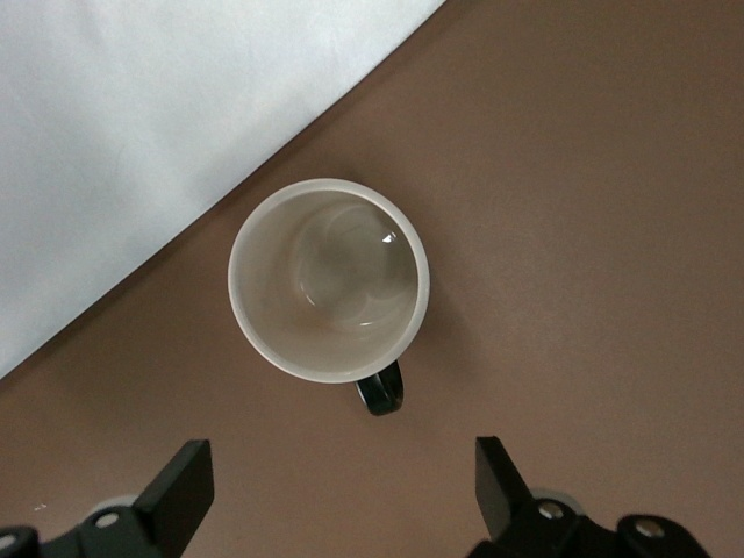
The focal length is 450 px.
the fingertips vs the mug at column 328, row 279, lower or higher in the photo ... Lower.
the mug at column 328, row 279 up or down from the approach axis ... Up.
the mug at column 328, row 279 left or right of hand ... Left.
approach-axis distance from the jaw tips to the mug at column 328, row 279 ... 5.3 inches.
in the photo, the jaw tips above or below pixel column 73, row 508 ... Above.
